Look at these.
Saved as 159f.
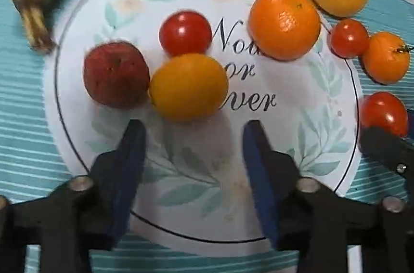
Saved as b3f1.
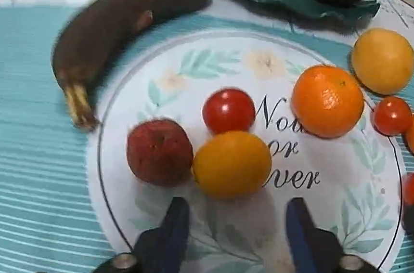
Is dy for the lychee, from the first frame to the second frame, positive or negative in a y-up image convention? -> negative
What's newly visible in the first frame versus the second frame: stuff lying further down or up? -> down
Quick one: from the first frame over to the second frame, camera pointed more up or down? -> up
